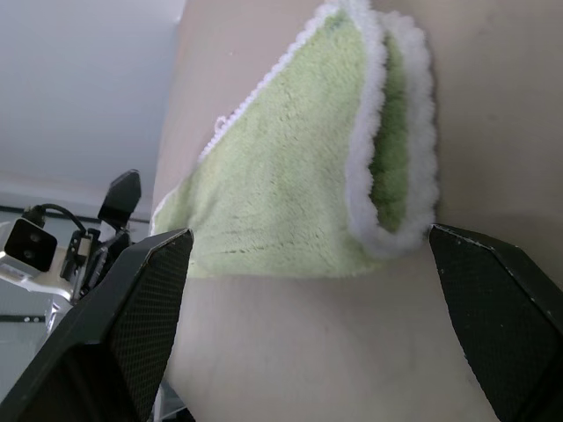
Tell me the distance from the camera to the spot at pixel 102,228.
330mm
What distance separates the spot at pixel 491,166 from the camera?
86mm
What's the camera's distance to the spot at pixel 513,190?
81mm
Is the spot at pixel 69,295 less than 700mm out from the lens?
yep
